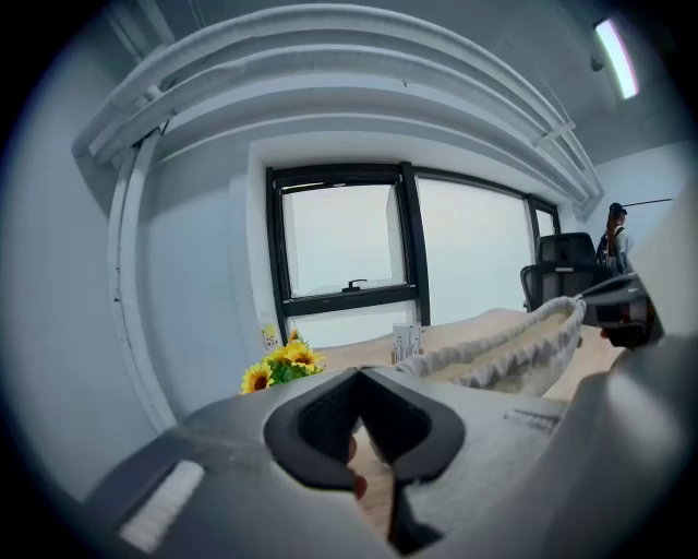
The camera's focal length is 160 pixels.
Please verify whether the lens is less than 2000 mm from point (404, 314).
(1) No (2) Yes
(2) Yes
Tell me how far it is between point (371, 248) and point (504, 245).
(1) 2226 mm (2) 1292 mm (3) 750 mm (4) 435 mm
(2) 1292 mm
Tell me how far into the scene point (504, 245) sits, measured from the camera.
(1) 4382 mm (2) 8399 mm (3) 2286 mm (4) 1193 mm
(4) 1193 mm
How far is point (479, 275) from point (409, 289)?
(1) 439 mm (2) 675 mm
(2) 675 mm
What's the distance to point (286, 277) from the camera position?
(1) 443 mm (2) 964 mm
(2) 964 mm
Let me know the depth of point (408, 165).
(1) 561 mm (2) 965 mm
(2) 965 mm
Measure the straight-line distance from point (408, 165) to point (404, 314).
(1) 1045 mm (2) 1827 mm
(1) 1045 mm
